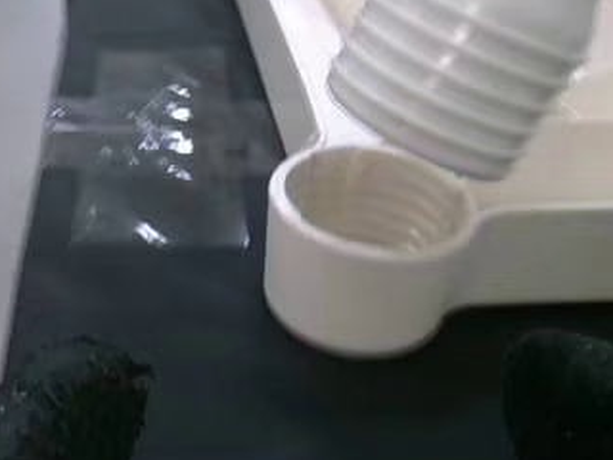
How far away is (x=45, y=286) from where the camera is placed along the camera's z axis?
240mm

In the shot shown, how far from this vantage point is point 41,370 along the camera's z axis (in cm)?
7.9

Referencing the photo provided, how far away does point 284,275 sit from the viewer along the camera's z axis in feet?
0.710

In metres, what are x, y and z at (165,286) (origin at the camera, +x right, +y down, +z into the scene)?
(-0.044, 0.018, 0.242)

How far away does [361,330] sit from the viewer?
0.699 ft

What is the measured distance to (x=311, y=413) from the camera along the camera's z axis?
0.205m

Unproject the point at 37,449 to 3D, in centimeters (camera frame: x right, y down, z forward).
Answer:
(-2.4, 2.0, 6.8)

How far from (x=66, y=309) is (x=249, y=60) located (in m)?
0.196

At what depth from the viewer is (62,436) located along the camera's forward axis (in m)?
0.072

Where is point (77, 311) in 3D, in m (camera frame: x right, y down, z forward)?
(-0.069, 0.025, 0.232)

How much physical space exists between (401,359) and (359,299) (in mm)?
26

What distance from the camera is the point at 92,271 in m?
0.247

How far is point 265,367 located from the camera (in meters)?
0.217

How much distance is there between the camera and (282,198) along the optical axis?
21.3 cm
